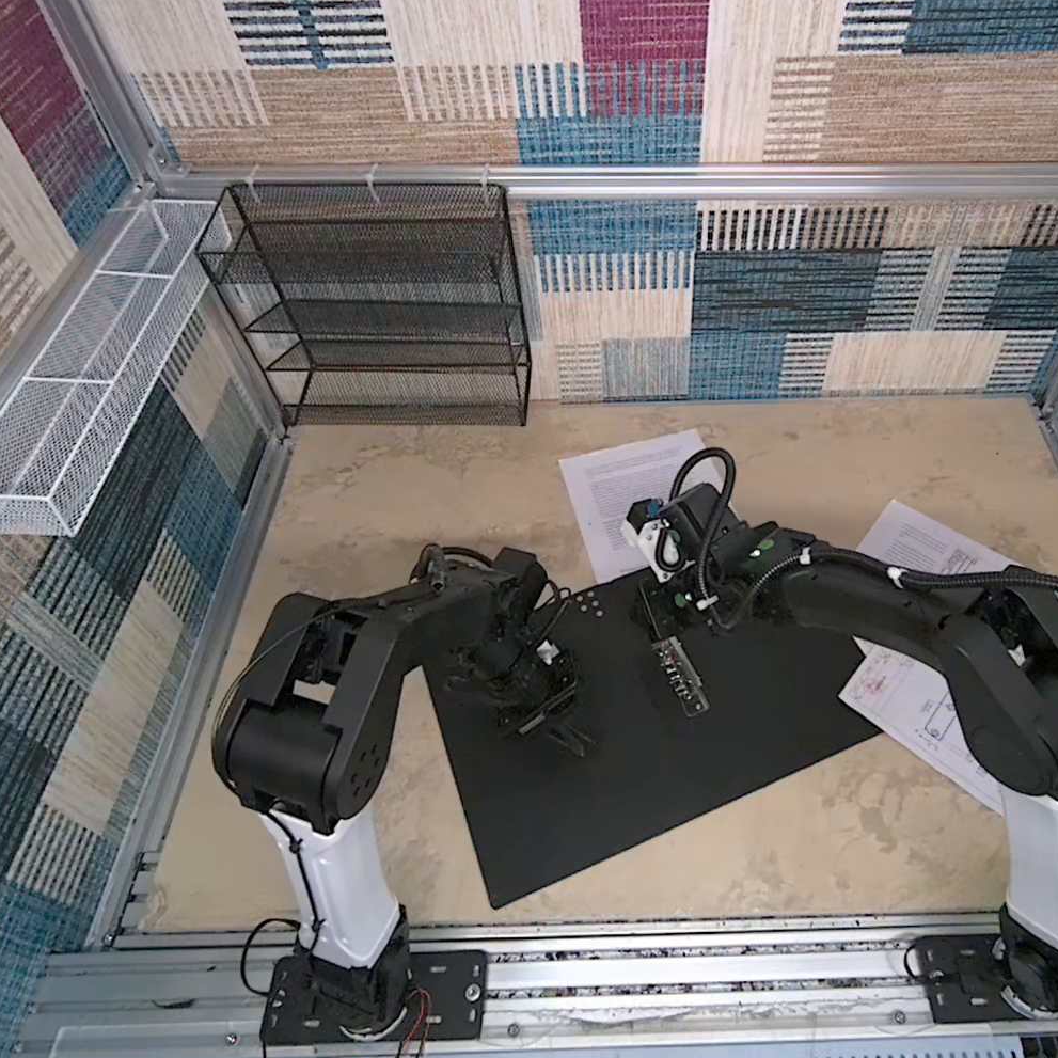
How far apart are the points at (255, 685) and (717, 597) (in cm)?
38.9
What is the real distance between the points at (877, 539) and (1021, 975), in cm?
52.2
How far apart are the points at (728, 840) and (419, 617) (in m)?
0.46
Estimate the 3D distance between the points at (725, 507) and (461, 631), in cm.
26.9
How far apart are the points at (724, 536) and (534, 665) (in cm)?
23.7
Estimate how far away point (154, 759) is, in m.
0.95
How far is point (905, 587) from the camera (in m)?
0.59
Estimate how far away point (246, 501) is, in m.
1.19
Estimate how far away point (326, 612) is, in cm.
55.7
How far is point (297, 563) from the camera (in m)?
1.07
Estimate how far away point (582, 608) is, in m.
1.01
